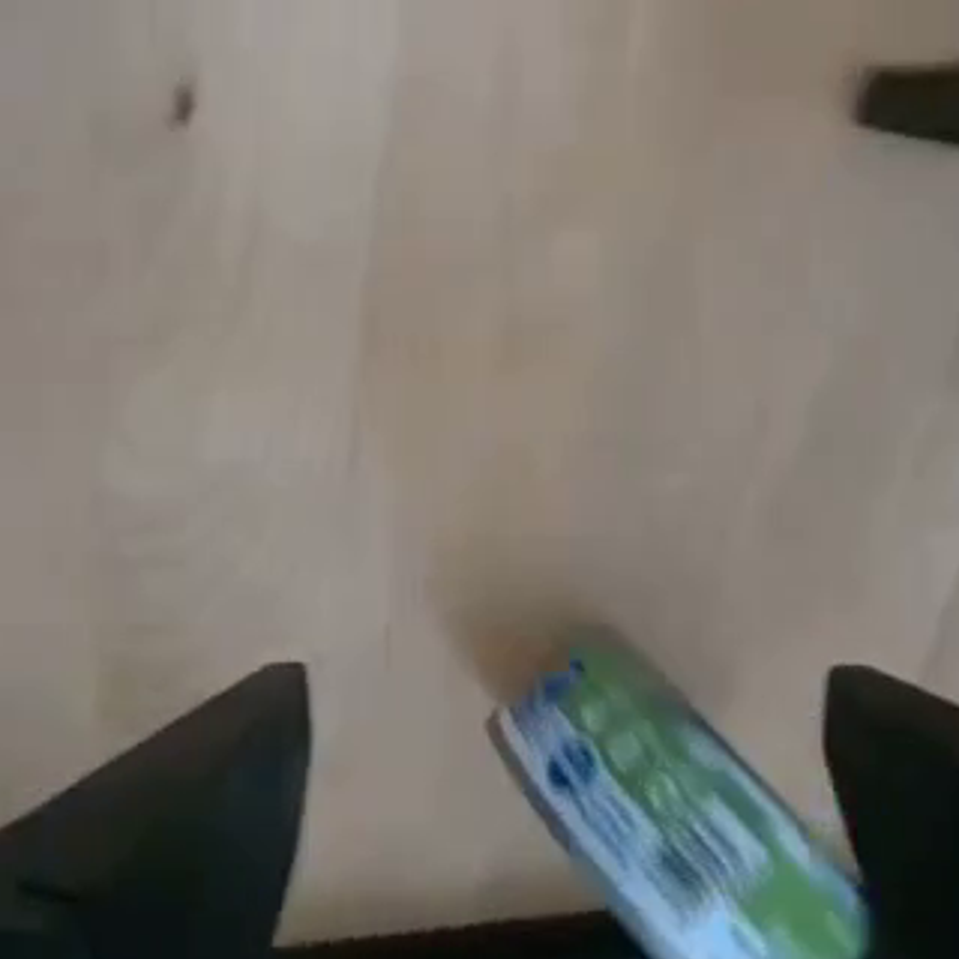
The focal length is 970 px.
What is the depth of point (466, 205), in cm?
18.3
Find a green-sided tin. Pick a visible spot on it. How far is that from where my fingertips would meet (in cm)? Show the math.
Where the fingertips would meet: at (573, 713), depth: about 10.9 cm
Green-sided tin: at (684, 834), depth: about 17.1 cm
Forward = object depth - fingertip depth = 17.1 - 10.9 = 6.2 cm
Right of the fingertips: about 2.6 cm
Down from the fingertips: about 3.2 cm
Straight-line distance = sqrt(forward^2 + right^2 + down^2) = sqrt(6.2^2 + 2.6^2 + 3.2^2) = 7.4 cm
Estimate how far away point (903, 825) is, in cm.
8.7
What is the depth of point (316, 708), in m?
0.22
